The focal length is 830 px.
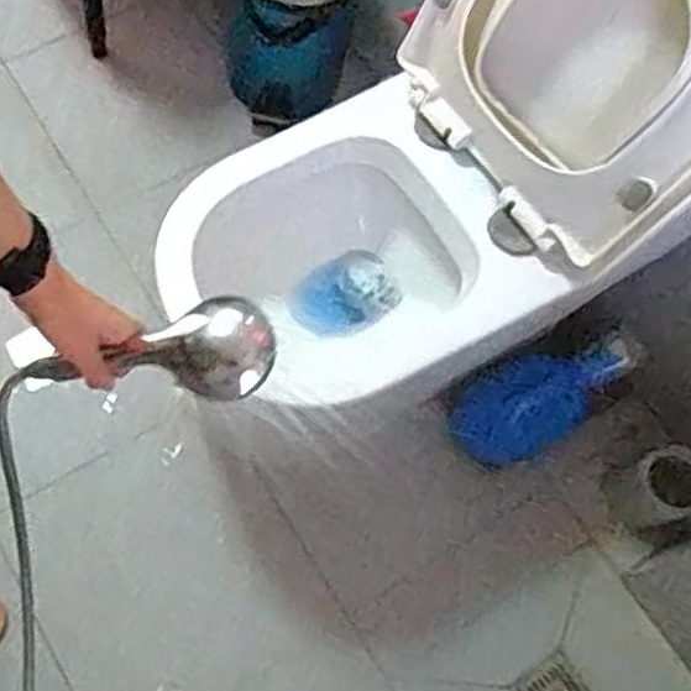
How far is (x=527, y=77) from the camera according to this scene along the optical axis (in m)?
0.980

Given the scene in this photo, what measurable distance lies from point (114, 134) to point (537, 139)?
0.890 metres

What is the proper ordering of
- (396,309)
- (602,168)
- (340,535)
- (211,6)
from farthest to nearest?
(211,6)
(340,535)
(396,309)
(602,168)

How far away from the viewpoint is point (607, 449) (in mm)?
1358

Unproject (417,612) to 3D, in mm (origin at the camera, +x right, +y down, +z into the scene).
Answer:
(101, 404, 1313)

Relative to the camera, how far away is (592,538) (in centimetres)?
137.2

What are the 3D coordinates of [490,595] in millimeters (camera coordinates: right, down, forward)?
(210, 378, 1331)

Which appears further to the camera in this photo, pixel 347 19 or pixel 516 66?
pixel 347 19

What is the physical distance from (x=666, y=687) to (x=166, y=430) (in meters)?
0.831

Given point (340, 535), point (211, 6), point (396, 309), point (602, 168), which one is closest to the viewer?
point (602, 168)

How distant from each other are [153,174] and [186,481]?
0.595 metres

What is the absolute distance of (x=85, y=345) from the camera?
24.76 inches

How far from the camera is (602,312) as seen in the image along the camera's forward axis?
1317mm

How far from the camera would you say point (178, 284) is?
106.1 centimetres

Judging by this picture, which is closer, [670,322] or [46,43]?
[670,322]

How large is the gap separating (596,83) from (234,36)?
33.14 inches

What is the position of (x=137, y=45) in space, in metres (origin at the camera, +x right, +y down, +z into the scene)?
(-0.411, -0.595, 1.591)

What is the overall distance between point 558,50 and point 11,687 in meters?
1.113

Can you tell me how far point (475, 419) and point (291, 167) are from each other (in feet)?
1.686

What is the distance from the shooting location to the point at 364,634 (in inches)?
50.96

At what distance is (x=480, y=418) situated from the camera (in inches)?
53.78

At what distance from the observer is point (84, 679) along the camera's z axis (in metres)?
1.167

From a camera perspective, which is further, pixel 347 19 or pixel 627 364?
pixel 347 19
